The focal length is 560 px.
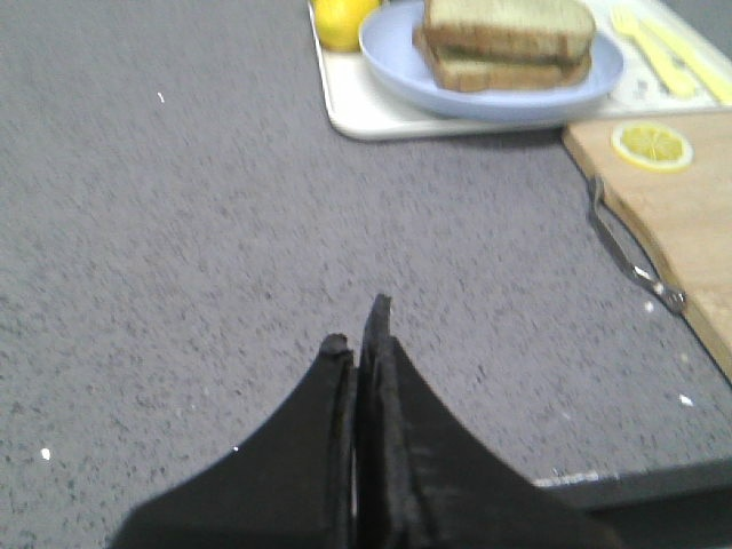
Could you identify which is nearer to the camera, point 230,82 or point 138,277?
point 138,277

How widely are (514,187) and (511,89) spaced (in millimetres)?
102

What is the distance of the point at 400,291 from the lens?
1.112 feet

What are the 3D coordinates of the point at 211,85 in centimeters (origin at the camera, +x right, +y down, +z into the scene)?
(-13.9, -14.6, 50.3)

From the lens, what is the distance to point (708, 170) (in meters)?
0.402

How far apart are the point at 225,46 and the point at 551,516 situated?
0.566 meters

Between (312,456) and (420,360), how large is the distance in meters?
0.237

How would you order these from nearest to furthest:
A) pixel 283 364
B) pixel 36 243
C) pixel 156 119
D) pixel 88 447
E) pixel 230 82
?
pixel 88 447 → pixel 283 364 → pixel 36 243 → pixel 156 119 → pixel 230 82

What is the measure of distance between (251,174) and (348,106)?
11.6cm

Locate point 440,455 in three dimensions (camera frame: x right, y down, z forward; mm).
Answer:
(10, 27, 74)

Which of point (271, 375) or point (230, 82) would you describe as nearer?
point (271, 375)

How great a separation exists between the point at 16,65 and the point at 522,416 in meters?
0.526

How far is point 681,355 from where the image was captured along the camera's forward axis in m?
0.310

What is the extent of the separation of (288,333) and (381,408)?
230 millimetres

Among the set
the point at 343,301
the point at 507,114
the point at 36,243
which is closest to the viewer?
the point at 343,301

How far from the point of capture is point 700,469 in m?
0.271

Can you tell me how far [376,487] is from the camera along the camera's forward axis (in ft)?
0.267

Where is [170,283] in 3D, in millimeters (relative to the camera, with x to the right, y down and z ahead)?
(-118, 20, 338)

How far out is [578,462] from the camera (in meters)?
0.266

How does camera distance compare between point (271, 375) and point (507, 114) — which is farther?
point (507, 114)

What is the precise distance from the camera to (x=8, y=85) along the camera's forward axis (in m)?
0.493

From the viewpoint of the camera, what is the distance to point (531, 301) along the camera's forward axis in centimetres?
33.5

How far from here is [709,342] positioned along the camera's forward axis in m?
0.307
